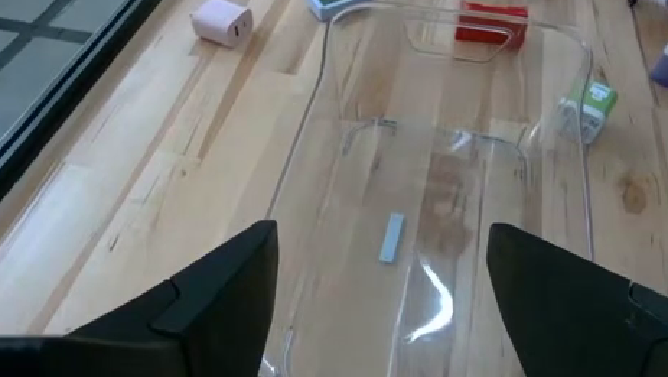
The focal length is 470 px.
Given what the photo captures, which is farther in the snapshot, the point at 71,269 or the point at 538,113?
the point at 538,113

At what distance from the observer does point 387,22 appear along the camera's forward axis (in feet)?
1.590

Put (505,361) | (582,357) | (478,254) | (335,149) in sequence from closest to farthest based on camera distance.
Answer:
1. (582,357)
2. (505,361)
3. (478,254)
4. (335,149)

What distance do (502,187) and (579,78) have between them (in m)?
0.154

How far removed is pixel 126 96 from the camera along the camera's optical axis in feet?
1.442

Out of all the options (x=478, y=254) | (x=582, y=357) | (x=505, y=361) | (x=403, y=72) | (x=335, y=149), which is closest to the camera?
(x=582, y=357)

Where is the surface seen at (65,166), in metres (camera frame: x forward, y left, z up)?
(0.394, 0.226, 0.018)

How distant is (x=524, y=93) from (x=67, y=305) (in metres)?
0.407

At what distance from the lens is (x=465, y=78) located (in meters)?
0.434

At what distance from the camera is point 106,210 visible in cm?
36.9

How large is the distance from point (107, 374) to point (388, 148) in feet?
1.168

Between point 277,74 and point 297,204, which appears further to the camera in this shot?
point 277,74

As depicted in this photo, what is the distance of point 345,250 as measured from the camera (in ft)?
1.115

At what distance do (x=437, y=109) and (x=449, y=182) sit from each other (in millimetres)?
80

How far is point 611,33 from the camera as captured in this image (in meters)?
0.462

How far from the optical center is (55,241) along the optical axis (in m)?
0.355

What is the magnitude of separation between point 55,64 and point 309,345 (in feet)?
6.824

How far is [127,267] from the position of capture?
342 mm

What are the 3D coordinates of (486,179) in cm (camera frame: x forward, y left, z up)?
(36.8, -12.1, 0.7)

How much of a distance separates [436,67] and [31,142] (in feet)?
1.209

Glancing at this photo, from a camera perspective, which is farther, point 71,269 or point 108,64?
point 108,64

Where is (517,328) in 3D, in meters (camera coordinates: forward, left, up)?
(0.093, -0.036, -0.028)

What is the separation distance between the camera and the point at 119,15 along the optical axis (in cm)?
48.9
